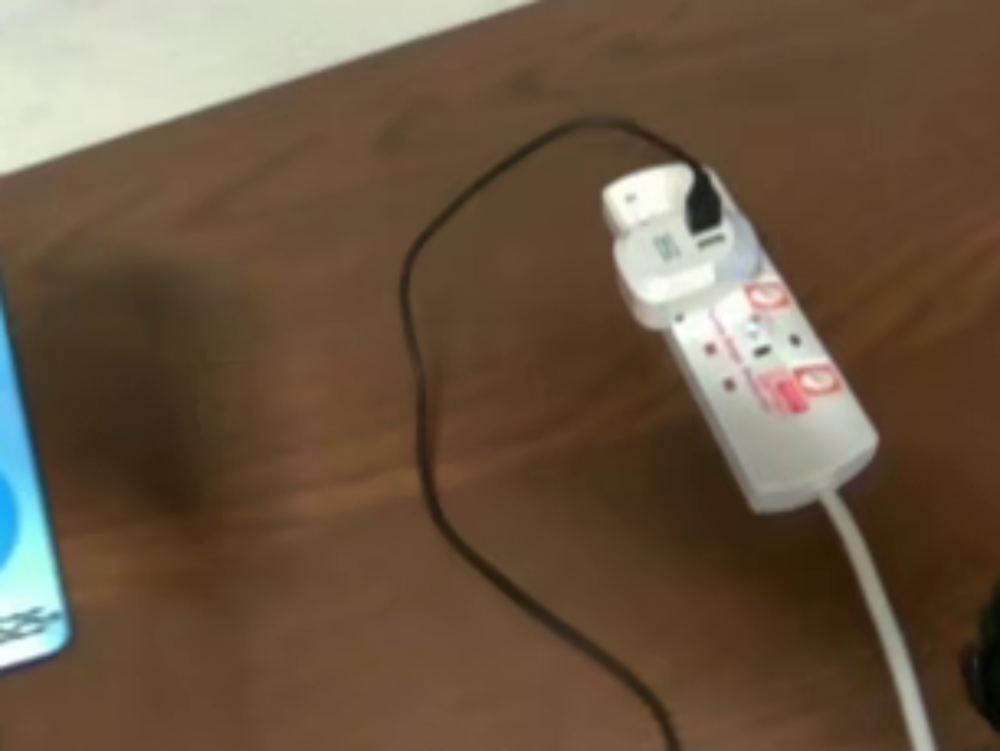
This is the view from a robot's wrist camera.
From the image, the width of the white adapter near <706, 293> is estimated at 70 mm.
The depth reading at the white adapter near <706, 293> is 532 mm.
